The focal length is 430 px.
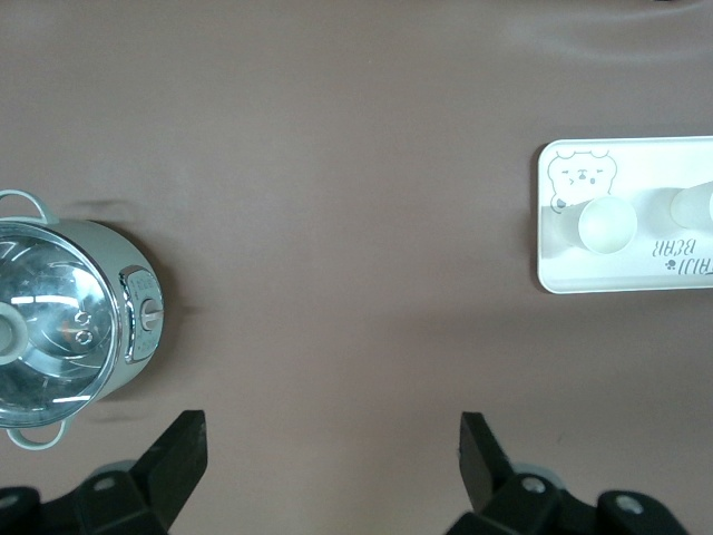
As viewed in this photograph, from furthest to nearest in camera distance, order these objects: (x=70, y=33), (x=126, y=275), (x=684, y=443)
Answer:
1. (x=684, y=443)
2. (x=70, y=33)
3. (x=126, y=275)

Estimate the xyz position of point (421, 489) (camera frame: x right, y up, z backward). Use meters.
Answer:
(0.096, -0.337, -0.666)

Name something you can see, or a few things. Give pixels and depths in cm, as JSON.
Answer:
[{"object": "tray", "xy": [568, 268], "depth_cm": 63.6}, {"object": "cup", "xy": [607, 223], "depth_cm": 56.8}]

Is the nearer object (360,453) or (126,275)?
(126,275)

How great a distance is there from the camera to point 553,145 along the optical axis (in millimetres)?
618

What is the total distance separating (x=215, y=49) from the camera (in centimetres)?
59.7

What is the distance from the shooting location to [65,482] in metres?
0.650

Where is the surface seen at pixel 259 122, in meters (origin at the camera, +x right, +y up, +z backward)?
(-0.143, 0.212, -0.608)

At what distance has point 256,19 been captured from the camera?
0.595 meters

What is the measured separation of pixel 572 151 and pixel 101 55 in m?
0.677

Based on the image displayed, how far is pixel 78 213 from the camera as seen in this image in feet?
2.011

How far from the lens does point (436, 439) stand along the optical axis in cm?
65.9

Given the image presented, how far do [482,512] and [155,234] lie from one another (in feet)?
2.042

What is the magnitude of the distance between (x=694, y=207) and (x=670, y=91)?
172mm

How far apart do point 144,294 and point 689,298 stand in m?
0.780

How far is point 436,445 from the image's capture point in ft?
2.166

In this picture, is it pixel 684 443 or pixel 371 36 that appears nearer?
pixel 371 36

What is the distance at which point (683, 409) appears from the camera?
2.190 feet
